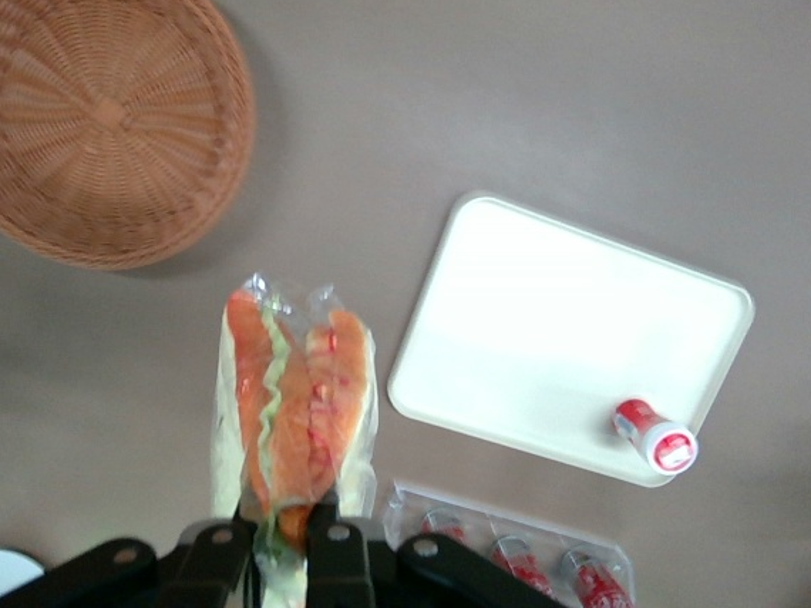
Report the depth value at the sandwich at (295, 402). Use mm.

156 mm or so.

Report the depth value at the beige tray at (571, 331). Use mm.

632 mm or so.

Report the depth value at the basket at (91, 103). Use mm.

539 mm or so.

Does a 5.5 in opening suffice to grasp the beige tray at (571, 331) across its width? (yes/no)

no

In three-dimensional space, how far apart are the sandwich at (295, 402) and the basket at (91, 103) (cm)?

They're about 50.0 cm apart.

